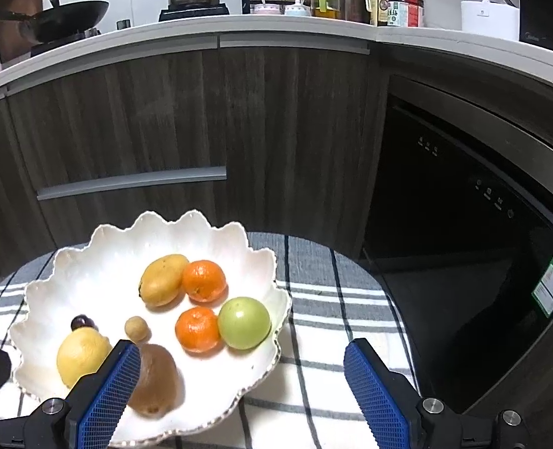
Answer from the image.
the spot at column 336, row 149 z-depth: 79.5 cm.
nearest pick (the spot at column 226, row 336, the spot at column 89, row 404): The spot at column 89, row 404.
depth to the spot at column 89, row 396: 6.6 cm.
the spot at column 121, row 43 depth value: 54.1 cm.
